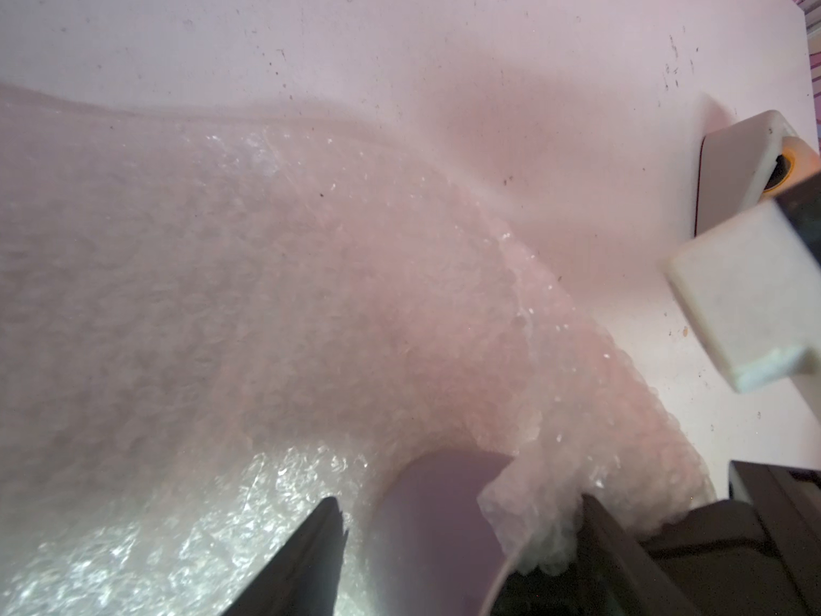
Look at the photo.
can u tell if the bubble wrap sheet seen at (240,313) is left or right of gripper left
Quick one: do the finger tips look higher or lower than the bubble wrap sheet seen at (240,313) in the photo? lower
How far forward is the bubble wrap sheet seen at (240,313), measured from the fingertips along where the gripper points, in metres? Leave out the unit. 0.058
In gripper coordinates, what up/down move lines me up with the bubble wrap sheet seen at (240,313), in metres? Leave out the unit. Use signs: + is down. -0.027
